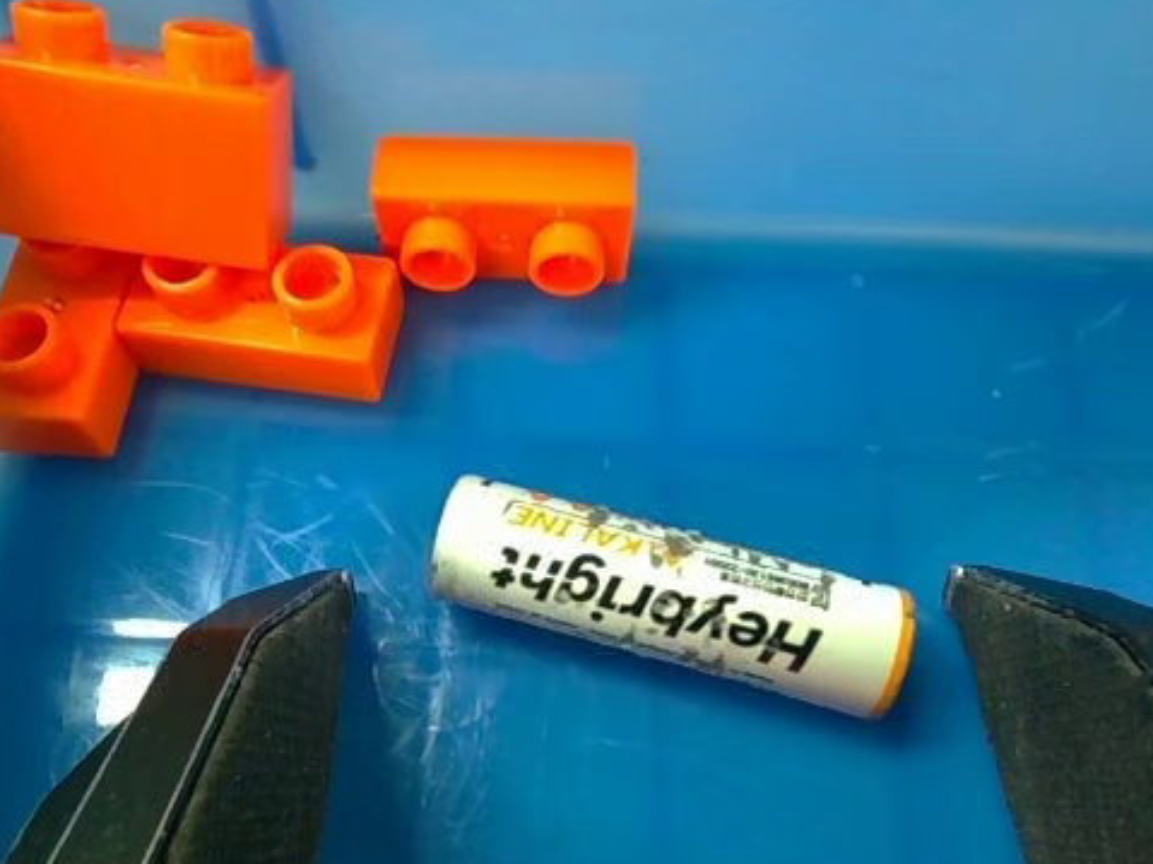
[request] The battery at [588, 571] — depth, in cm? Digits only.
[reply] 9.6
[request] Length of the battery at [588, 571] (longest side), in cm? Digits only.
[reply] 4.9
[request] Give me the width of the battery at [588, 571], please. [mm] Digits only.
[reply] 13
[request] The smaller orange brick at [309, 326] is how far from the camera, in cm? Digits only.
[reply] 11.1
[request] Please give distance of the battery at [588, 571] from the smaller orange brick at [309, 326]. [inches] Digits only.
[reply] 1.8
